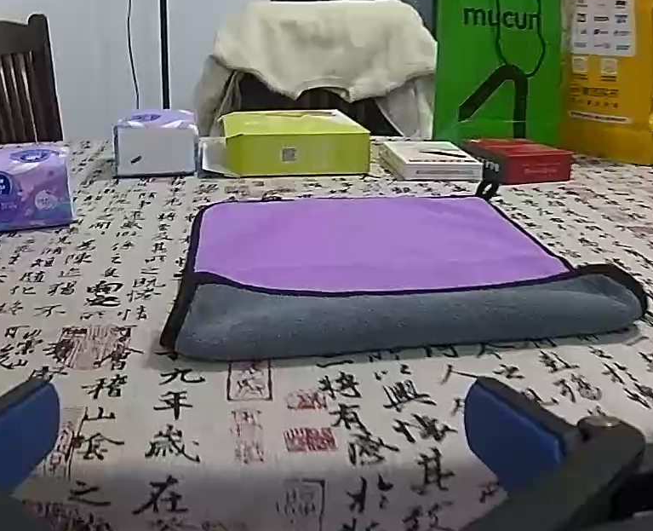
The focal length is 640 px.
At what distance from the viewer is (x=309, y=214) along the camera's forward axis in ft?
1.940

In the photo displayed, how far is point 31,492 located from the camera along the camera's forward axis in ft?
0.831

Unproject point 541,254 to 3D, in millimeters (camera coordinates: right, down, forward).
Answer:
(178, -8, 505)

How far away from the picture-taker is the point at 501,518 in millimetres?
72

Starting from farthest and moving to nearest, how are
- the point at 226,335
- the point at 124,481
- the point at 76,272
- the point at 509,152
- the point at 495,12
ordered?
the point at 495,12
the point at 509,152
the point at 76,272
the point at 226,335
the point at 124,481

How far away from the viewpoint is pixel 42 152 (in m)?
0.548

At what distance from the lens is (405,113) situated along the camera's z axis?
174.7 cm

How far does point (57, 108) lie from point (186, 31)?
2.686ft

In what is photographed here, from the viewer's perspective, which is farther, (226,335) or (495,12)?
(495,12)

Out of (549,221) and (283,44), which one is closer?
(549,221)

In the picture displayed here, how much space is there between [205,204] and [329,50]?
1.167 metres

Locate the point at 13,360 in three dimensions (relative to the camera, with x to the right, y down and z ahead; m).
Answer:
(-0.179, 0.057, 0.333)

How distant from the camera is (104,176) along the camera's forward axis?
2.438 ft

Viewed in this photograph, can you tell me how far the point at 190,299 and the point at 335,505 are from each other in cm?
14.3

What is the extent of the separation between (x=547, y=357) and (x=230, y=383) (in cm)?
18.3

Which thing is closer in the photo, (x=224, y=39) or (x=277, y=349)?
(x=277, y=349)

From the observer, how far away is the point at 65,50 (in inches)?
62.58

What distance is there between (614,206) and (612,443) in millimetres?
653

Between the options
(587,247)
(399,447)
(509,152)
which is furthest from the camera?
(509,152)

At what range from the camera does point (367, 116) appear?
5.733 feet

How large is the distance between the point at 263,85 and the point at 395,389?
4.735 ft

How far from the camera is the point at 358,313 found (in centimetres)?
36.3

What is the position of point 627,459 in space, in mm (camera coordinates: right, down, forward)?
(45, 29, 83)
